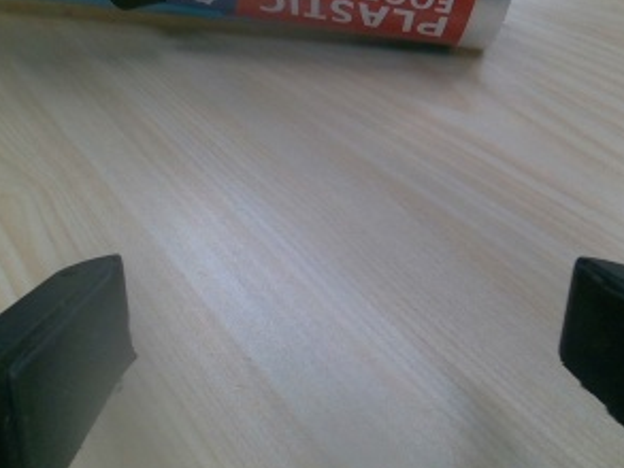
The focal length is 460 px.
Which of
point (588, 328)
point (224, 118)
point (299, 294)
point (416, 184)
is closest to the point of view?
point (588, 328)

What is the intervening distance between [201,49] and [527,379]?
0.653 feet

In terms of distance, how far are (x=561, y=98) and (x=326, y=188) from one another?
0.107 m

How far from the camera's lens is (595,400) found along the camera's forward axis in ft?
0.404

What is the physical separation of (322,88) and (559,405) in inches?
5.88

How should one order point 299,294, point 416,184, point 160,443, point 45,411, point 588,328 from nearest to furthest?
point 45,411
point 588,328
point 160,443
point 299,294
point 416,184

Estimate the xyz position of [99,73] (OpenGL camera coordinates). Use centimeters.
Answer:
(-10.2, 7.7, -21.9)

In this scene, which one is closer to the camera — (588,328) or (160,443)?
(588,328)

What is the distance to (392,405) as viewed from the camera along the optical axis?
0.125 metres

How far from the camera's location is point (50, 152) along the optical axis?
189 mm

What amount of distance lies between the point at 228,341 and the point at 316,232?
47 millimetres

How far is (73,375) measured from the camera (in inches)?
2.83

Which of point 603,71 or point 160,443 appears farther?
point 603,71

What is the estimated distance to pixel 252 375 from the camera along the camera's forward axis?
13.1cm

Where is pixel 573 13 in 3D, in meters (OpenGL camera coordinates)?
(0.126, 0.107, -0.227)

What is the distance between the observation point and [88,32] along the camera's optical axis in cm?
24.1

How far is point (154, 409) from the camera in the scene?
0.127 m

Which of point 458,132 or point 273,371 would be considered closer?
point 273,371

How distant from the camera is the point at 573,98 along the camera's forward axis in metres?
0.192

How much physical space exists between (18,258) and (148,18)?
6.02 inches

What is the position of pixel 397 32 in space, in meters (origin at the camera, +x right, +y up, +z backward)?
(0.037, 0.089, -0.206)

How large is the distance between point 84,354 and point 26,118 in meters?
0.172

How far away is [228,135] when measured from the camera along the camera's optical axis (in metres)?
0.190
